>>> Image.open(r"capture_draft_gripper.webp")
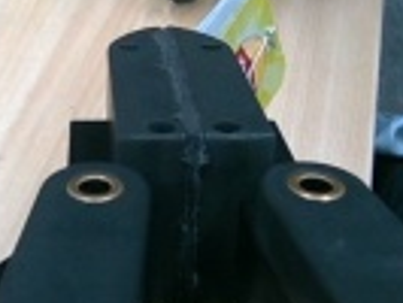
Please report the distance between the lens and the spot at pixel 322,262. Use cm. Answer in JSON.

{"result_cm": 6.9}

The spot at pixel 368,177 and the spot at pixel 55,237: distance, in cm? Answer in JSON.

{"result_cm": 25.5}

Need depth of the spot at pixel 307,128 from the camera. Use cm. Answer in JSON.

{"result_cm": 31.8}

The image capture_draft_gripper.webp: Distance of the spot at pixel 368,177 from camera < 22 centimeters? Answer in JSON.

{"result": false}

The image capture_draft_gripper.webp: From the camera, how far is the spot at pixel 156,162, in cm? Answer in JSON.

{"result_cm": 8.8}

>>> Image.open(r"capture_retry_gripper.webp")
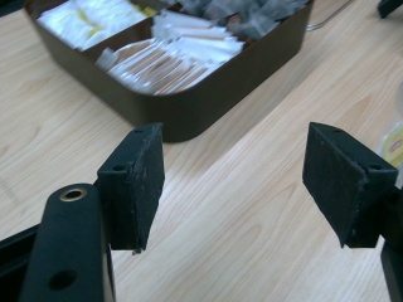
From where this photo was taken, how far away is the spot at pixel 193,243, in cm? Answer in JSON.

{"result_cm": 20.6}

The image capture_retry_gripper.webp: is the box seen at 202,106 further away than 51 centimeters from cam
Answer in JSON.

{"result": false}

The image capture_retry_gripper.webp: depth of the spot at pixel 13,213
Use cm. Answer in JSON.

{"result_cm": 22.9}

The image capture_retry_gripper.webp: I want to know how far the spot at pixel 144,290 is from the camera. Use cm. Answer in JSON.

{"result_cm": 19.0}

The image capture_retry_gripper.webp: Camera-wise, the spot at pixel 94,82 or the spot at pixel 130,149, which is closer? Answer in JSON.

{"result": "spot at pixel 130,149"}

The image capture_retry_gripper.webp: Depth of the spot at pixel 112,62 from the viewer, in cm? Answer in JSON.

{"result_cm": 25.9}

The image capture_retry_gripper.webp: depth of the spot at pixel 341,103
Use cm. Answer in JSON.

{"result_cm": 28.1}

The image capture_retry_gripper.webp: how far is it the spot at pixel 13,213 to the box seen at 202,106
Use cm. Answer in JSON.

{"result_cm": 17.9}

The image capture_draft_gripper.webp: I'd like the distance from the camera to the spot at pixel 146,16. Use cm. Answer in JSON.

{"result_cm": 34.1}

